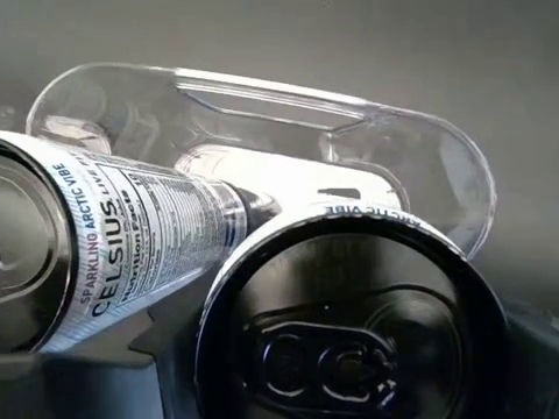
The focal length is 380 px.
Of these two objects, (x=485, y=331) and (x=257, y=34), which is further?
(x=257, y=34)

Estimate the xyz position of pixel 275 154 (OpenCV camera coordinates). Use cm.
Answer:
(-0.2, -3.5, 23.9)

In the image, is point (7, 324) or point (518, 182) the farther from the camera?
point (518, 182)

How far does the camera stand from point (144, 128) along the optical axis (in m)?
0.253

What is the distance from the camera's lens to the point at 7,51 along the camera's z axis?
0.269 m

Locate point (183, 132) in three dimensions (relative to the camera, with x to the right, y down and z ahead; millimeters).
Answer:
(-62, -50, 249)

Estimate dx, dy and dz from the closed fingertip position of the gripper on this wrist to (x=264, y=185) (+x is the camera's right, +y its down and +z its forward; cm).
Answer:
(-2.5, -3.4, 12.8)

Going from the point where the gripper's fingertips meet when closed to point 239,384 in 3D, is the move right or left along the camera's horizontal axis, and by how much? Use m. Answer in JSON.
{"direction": "left", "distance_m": 0.025}

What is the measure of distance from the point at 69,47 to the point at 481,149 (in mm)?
279

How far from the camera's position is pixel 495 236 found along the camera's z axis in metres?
0.219

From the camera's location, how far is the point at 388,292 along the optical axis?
73 mm

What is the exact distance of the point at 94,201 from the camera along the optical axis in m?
0.091

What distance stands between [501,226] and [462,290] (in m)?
0.175

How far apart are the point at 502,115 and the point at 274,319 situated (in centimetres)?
21.4

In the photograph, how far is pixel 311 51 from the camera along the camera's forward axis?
23.7 centimetres

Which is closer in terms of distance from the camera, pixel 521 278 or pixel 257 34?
pixel 521 278

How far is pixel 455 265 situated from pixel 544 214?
0.189 metres

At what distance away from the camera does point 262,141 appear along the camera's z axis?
0.241m

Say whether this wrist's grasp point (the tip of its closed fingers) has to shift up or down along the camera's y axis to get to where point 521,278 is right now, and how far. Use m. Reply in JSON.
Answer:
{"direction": "down", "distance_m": 0.023}

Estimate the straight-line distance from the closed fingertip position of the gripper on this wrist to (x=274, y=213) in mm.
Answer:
125

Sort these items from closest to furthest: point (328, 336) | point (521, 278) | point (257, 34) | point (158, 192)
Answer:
point (328, 336), point (158, 192), point (521, 278), point (257, 34)

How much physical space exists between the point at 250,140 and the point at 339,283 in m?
0.181

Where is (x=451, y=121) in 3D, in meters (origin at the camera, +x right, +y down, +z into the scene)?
(0.105, -0.054, 0.224)

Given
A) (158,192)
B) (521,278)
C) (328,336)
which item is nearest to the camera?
(328,336)

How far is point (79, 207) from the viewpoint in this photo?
8.7 centimetres

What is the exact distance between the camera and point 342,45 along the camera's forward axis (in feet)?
0.769

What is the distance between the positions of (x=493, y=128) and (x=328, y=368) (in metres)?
0.206
